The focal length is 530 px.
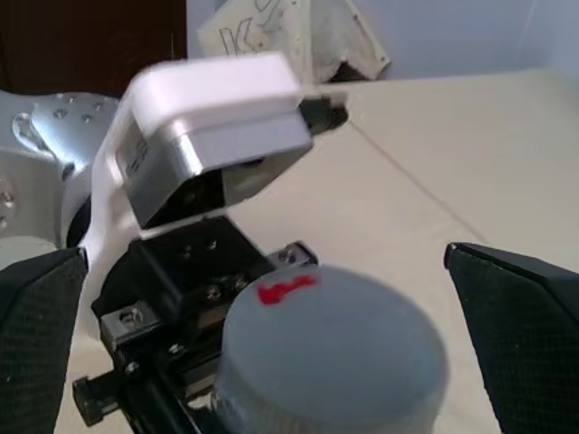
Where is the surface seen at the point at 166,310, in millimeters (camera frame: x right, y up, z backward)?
(-34, -26, -146)

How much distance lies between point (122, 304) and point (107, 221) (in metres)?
0.026

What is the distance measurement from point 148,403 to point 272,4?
1.239m

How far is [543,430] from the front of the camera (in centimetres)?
7.7

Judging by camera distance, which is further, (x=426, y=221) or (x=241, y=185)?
(x=426, y=221)

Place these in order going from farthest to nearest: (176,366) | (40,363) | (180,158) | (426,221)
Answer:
(426,221)
(176,366)
(180,158)
(40,363)

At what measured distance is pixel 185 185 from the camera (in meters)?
0.116

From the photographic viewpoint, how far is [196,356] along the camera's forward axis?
0.154 m

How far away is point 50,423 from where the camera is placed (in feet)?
0.255

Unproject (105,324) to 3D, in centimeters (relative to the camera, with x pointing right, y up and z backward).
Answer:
(-5.4, -3.2, -15.0)

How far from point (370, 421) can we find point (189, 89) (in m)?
0.077

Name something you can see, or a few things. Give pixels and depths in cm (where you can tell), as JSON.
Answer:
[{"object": "jar", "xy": [323, 429], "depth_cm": 9.8}, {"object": "cream table", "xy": [479, 169]}, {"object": "lid", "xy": [333, 348], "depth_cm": 10.8}]

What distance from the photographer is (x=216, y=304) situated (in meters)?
0.150

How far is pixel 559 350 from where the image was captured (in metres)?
0.074

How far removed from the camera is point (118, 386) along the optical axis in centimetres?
15.3

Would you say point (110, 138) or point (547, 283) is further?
point (110, 138)

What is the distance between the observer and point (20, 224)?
8.20 inches

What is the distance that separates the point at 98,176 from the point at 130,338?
0.155 feet
